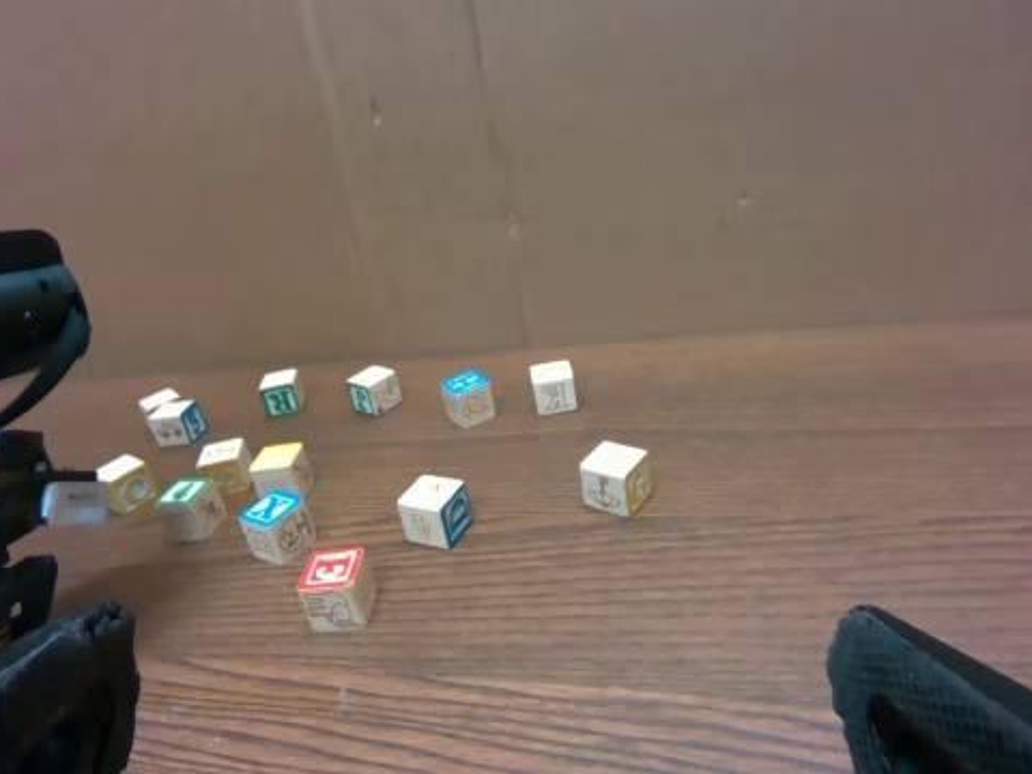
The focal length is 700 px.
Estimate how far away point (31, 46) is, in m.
0.652
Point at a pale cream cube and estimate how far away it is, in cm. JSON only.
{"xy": [130, 482], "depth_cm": 50.8}
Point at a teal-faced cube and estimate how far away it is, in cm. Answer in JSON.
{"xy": [282, 390], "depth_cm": 59.9}
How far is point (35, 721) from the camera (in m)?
0.072
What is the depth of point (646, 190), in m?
0.565
